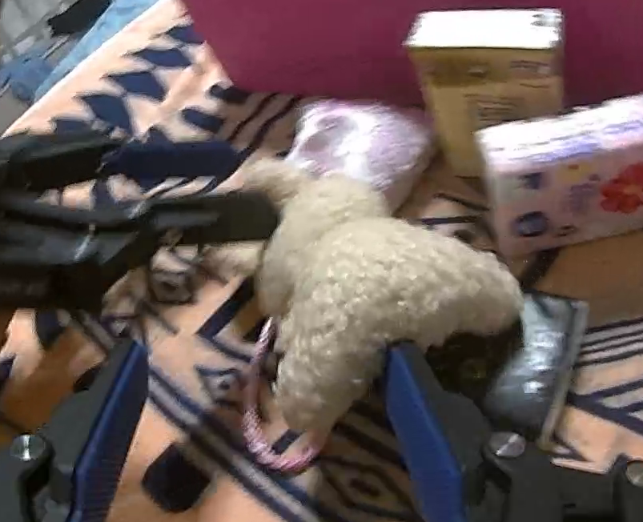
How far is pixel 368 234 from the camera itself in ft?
0.414

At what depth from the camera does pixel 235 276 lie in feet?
0.672

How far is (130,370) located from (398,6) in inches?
6.64

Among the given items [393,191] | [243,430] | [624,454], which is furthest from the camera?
[393,191]

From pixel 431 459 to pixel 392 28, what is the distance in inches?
6.86

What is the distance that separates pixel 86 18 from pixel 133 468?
83.37 inches

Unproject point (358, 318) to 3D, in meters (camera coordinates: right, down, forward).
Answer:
(0.009, 0.013, 0.115)

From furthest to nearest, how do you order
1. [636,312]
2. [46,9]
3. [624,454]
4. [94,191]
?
1. [46,9]
2. [94,191]
3. [636,312]
4. [624,454]

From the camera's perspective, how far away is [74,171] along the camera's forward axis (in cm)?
19.3

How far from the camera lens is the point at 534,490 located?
2.69 inches

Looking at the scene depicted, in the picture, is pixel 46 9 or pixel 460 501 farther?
pixel 46 9

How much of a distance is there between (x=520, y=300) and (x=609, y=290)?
0.040m

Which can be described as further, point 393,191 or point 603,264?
point 393,191

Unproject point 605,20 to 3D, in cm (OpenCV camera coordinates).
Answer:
(10.0, -7.9, 13.3)

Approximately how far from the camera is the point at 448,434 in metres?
0.084

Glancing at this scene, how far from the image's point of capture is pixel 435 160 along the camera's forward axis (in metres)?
0.205

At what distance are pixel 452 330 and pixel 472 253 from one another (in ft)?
0.068

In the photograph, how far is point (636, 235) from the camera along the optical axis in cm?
14.9

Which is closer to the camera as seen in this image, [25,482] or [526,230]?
[25,482]

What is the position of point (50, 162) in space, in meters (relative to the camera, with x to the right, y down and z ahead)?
(-0.114, -0.041, 0.183)

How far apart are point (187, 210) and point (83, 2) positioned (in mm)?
2186

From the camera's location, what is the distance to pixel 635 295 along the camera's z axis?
137 millimetres

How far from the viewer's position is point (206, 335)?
191 mm
